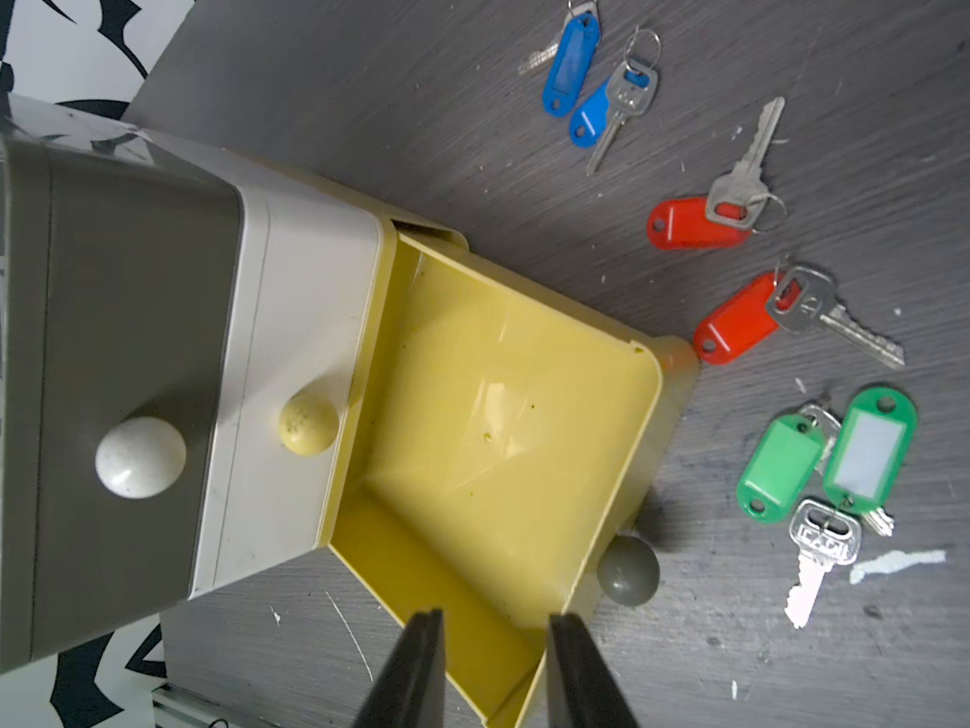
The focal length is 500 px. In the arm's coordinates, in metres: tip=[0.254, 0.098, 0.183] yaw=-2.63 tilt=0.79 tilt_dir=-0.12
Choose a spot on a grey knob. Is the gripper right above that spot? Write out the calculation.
Grey knob: at (627, 568)
Where the gripper would land: (750, 460)
Error right in the image ~ -0.042 m
Error up in the image ~ -0.046 m
Image right, in the arm's axes = (cos(yaw), sin(yaw)) = (cos(-2.63), sin(-2.63)) = (-0.872, -0.490)
Image up, in the arm's axes = (-sin(yaw), cos(yaw)) = (0.490, -0.872)
Move = error right * image right + error up * image up = -0.042 * (-0.872, -0.490) + (-0.046) * (0.490, -0.872) = (0.014, 0.061) m
Target = tip + move = (0.254, 0.098) + (0.014, 0.061) = (0.268, 0.159) m
Distance to move = sqrt(0.014**2 + 0.061**2) = 0.063 m
Lined up (within 0.02 m)? 0.063 >= 0.02, so no
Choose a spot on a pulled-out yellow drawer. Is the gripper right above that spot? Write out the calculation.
Pulled-out yellow drawer: at (495, 402)
Where the gripper would land: (750, 460)
Error right in the image ~ -0.149 m
Error up in the image ~ 0.011 m
Image right, in the arm's axes = (cos(yaw), sin(yaw)) = (cos(-2.63), sin(-2.63)) = (-0.872, -0.490)
Image up, in the arm's axes = (-sin(yaw), cos(yaw)) = (0.490, -0.872)
Move = error right * image right + error up * image up = -0.149 * (-0.872, -0.490) + 0.011 * (0.490, -0.872) = (0.135, 0.063) m
Target = tip + move = (0.254, 0.098) + (0.135, 0.063) = (0.389, 0.161) m
Distance to move = sqrt(0.135**2 + 0.063**2) = 0.149 m
Lined up (within 0.02 m)? 0.149 >= 0.02, so no
